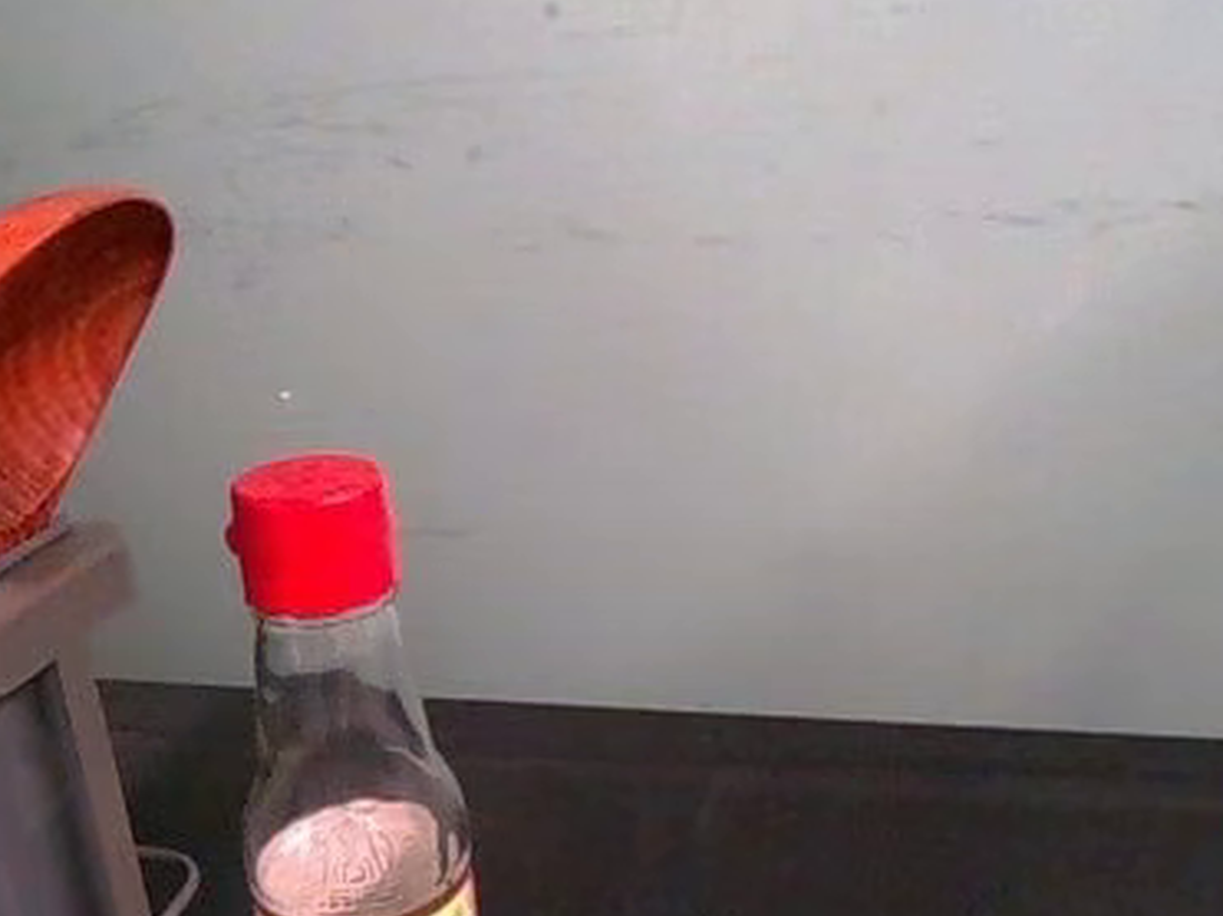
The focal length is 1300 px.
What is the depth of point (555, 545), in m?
0.815
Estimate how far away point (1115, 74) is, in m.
0.645
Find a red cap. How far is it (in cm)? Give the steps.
Pixel: (311, 535)
Endpoints: (300, 460), (322, 616)
Size in pixels = √((322 - 300)² + (616 - 460)²) = 158 px
Real size ≈ 3.3 cm
Distance from the camera = focal length · real size / size in pixels = 1300 · 3.3 / 158 = 27.2 cm
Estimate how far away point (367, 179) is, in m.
0.739
